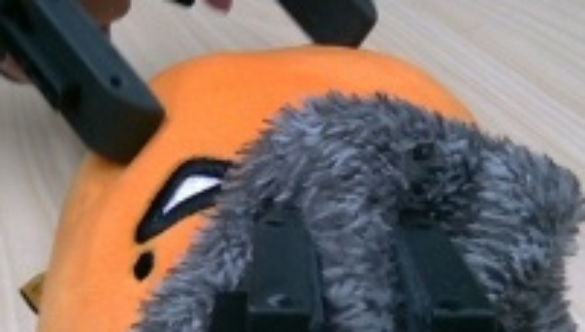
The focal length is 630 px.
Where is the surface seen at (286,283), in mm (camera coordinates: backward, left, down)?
(-78, 1, 15)

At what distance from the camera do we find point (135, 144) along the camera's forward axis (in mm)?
136

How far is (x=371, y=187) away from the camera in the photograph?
105 mm

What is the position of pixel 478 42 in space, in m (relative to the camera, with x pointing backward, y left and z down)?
(-0.356, -0.102, -0.068)

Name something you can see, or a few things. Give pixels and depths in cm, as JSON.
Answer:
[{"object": "grey fur", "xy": [391, 182], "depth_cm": 10.8}]

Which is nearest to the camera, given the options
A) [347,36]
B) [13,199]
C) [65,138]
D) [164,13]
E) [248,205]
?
[248,205]

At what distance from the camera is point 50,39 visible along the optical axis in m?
0.145

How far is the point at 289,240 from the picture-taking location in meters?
0.090

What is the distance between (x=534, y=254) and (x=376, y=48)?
10.43 inches

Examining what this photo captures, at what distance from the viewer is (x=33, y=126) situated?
306mm

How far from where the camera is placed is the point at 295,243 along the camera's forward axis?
89mm

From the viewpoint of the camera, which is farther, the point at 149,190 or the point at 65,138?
the point at 65,138

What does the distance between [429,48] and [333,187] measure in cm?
26.7

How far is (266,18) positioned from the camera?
0.386 metres

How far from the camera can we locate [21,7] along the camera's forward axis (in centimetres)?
14.9

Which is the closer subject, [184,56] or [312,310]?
[312,310]

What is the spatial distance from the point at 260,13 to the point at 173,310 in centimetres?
32.4
